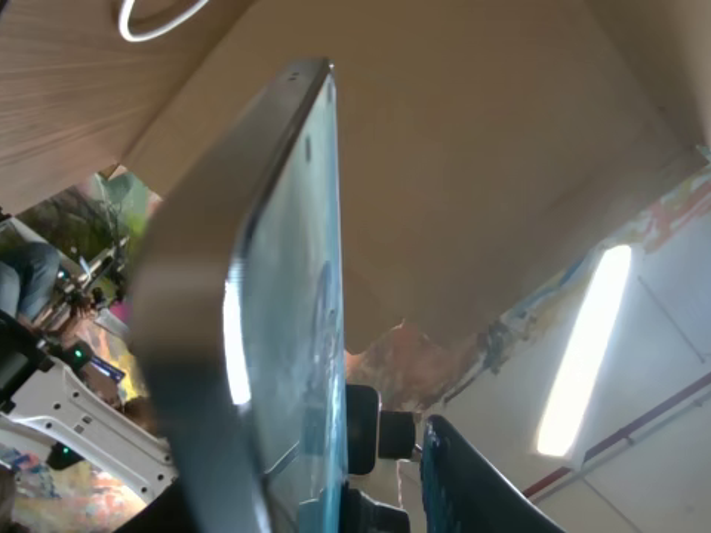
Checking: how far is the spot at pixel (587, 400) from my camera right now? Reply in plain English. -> 228.4 centimeters or so.
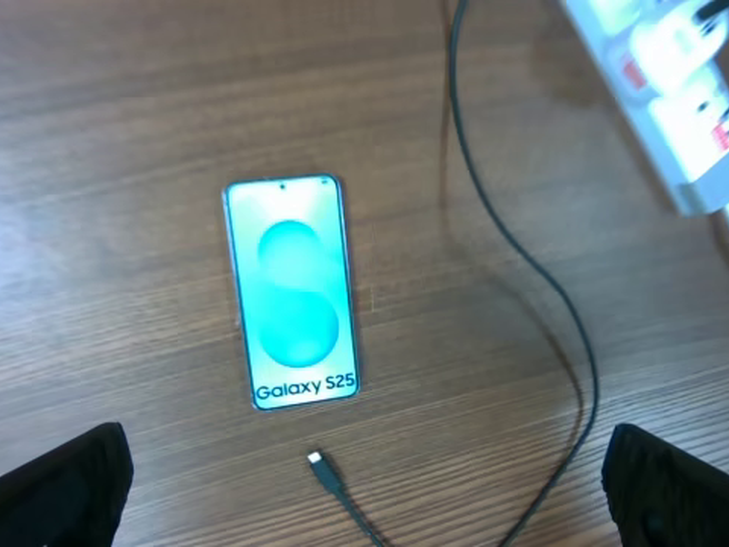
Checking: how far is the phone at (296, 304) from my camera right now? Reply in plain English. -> 31.1 centimeters or so.
